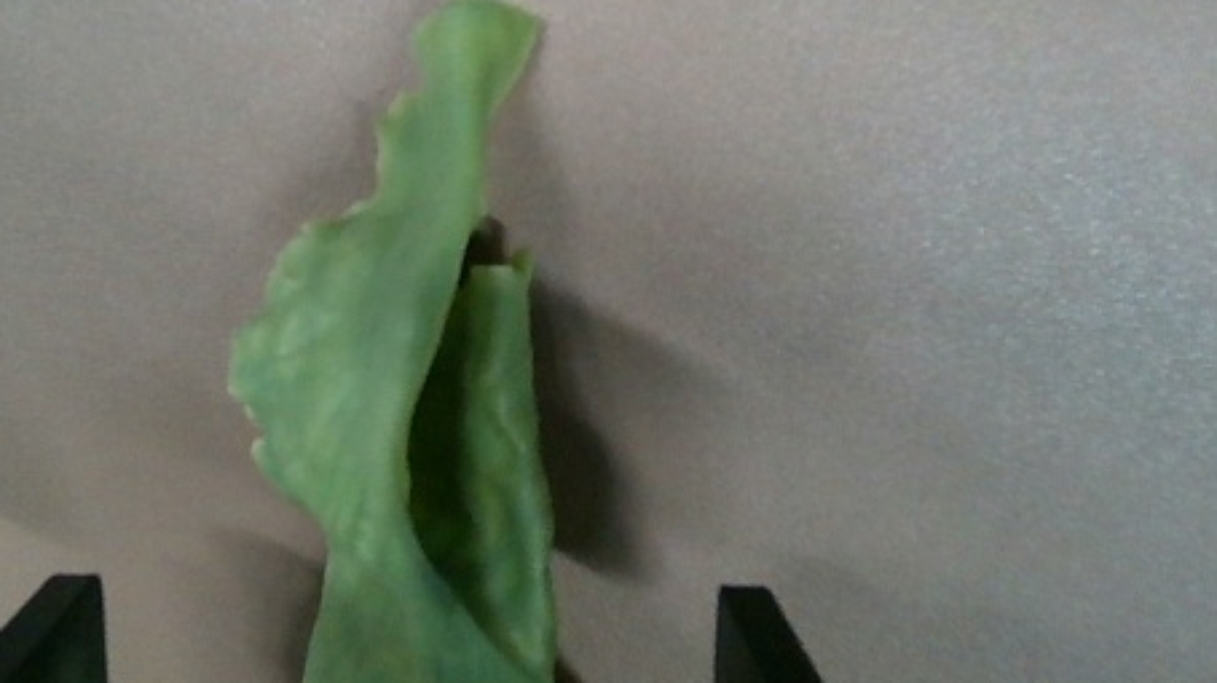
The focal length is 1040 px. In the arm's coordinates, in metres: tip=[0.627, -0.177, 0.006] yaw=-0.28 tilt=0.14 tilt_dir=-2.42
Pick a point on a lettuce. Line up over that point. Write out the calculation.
Lettuce: pixel (430, 582)
Spot straight below the gripper: (412, 634)
Gap right in the picture ≈ 0.006 m
Gap up in the picture ≈ 0.025 m
Picture right, in the arm's axes = (cos(yaw), sin(yaw)) = (cos(-0.28), sin(-0.28)) = (0.961, -0.276)
Picture up, in the arm's axes = (-sin(yaw), cos(yaw)) = (0.276, 0.961)
Move = gap right × picture right + gap up × picture up = 0.006 × (0.961, -0.276) + 0.025 × (0.276, 0.961) = (0.013, 0.022) m
New position = tip + move = (0.627, -0.177) + (0.013, 0.022) = (0.640, -0.155) m
Distance to move = √(0.013² + 0.022²) = 0.026 m
Lined up before moving (within 0.02 m)? 0.026 ≥ 0.02, so no
